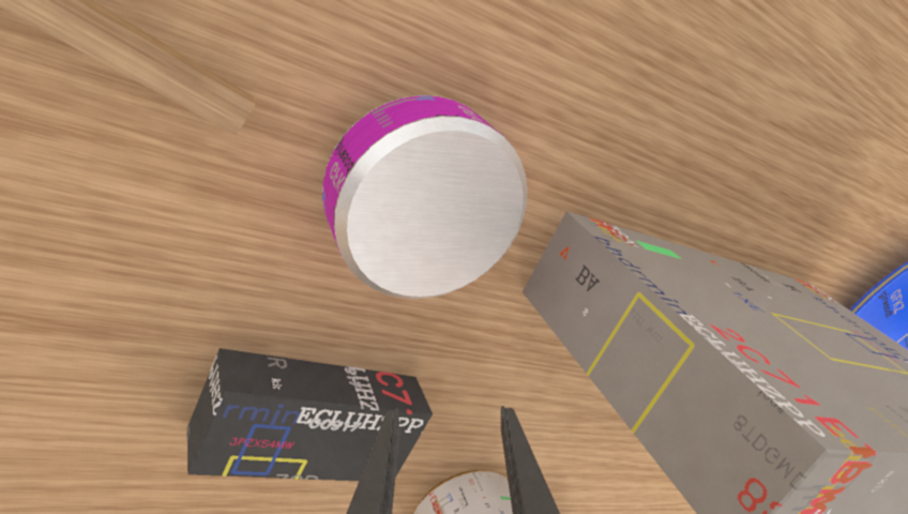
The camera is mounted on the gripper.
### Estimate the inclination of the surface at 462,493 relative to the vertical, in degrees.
~0 deg

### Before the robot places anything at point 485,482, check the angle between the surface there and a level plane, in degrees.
~90 deg

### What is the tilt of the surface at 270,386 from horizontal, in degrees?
~90 deg

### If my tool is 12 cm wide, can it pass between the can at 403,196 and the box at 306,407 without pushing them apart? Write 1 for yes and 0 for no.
0

